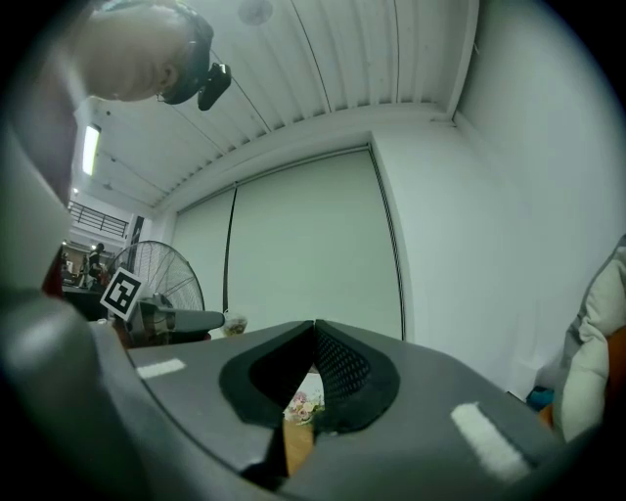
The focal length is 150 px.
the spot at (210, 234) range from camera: 177 cm.
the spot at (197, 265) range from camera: 172 cm.
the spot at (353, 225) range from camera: 121 cm.
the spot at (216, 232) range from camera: 173 cm.
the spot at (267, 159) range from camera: 154 cm.
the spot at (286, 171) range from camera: 160 cm.
